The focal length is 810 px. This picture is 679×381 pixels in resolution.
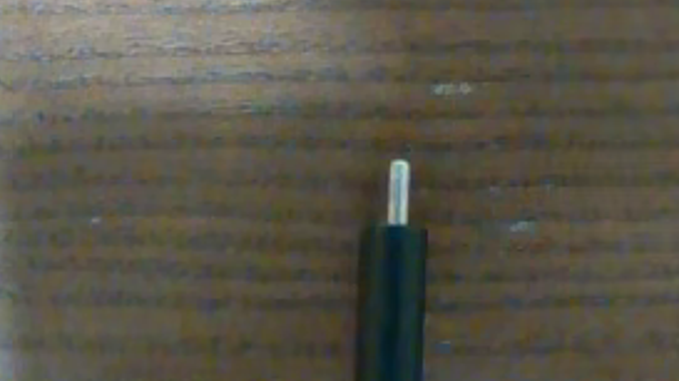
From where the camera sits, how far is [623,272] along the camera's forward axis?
3.57 inches

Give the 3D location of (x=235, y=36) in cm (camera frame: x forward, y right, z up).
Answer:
(9.5, -1.2, 1.7)

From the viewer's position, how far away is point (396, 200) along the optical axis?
0.301ft

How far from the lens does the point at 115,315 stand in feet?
0.324

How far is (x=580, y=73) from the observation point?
0.090 metres

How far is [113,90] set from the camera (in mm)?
97

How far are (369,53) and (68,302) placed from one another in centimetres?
4.7

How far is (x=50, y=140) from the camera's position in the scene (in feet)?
0.322

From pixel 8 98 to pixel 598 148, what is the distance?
0.068 metres

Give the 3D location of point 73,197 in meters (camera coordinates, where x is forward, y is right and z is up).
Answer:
(0.098, -0.031, -0.001)

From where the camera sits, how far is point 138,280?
98 mm

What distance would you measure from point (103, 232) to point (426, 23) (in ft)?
0.148

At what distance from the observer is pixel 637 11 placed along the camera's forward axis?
3.49 inches

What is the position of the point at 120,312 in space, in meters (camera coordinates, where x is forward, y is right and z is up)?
(0.099, -0.026, -0.015)

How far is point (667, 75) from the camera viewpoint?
89 millimetres

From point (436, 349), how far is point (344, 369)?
0.011 meters

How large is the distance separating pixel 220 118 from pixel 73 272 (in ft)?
0.085
